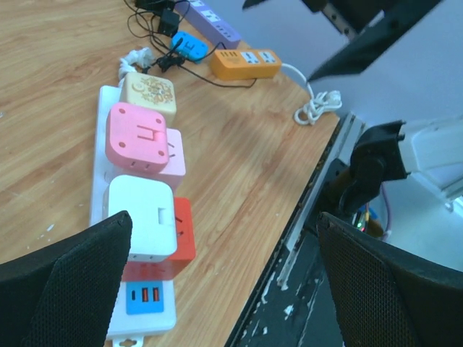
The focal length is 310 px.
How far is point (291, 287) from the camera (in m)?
0.40
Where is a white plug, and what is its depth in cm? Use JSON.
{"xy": [141, 217], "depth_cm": 23.6}
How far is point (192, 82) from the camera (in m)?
0.54
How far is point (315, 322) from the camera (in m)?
0.38
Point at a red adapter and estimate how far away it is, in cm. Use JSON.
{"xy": [184, 249], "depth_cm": 26.0}
